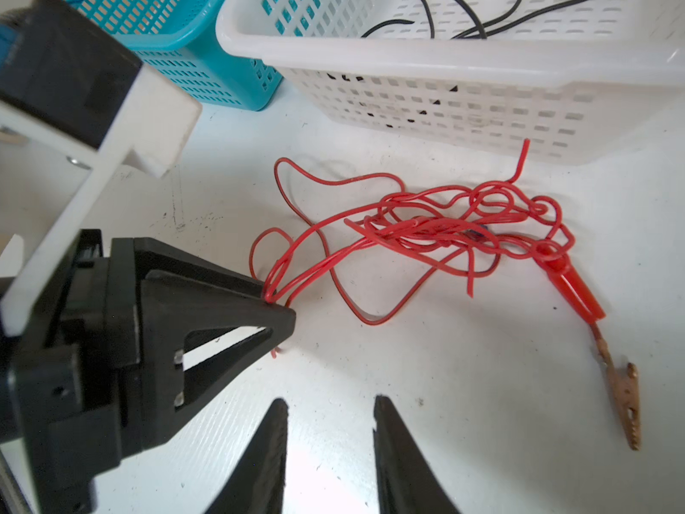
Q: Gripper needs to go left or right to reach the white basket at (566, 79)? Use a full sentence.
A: Measured against the claw, the white basket at (566, 79) lies right.
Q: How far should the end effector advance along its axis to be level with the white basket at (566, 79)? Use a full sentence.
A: The along-axis distance from the fingertips to the white basket at (566, 79) works out to 4.4 cm.
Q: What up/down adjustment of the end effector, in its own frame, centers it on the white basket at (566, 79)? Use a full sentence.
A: For the arm to point straight at the white basket at (566, 79), its up/down shift in the gripper's own frame is 9.2 cm up.
